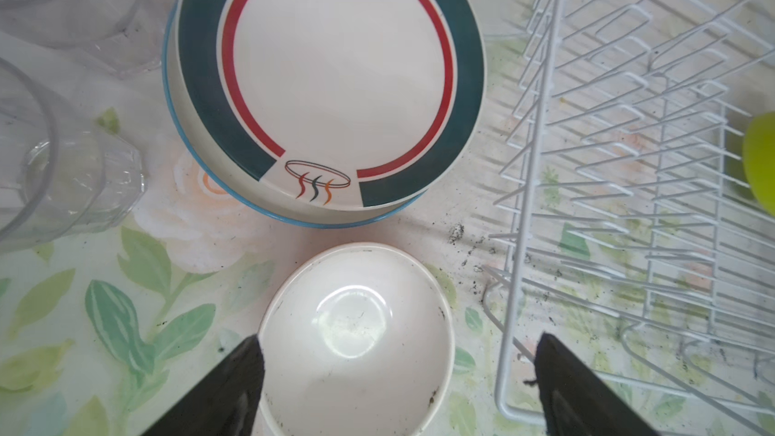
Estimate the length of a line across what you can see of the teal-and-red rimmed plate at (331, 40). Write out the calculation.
Physical size ≈ 19.7 cm
Edges: (179, 62), (484, 62)
Apparent size = 484 - 179 = 305 px
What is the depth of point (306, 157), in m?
0.200
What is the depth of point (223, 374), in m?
0.075
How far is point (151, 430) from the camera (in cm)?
6.0
